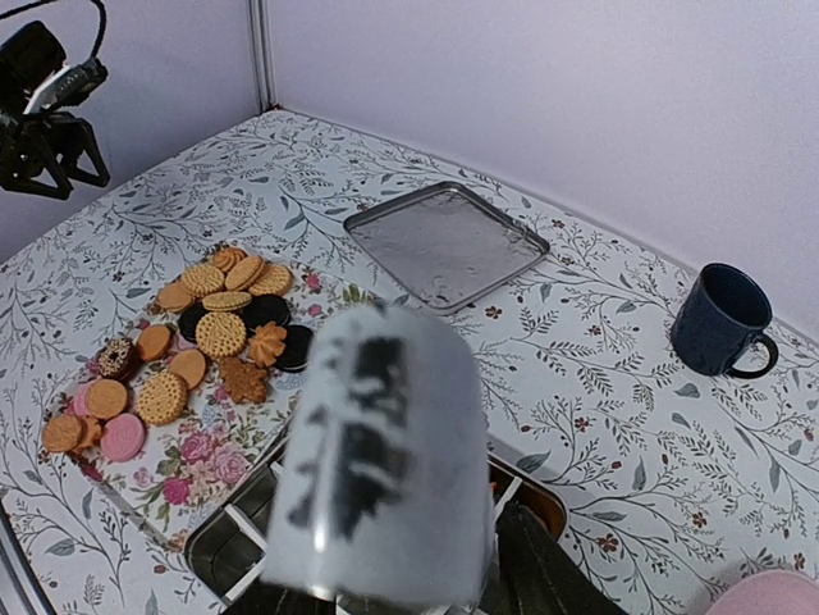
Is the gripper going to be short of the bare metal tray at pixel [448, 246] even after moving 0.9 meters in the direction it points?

no

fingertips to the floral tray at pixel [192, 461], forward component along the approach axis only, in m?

approximately 0.158 meters

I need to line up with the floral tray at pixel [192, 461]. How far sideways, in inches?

6.8 inches left

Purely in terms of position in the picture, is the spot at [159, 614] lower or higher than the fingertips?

lower

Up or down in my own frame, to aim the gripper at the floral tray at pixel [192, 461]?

down

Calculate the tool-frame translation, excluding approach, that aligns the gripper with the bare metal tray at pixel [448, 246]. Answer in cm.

4.3 centimeters right / 6.3 centimeters down

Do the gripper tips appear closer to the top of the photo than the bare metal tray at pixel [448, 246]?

no

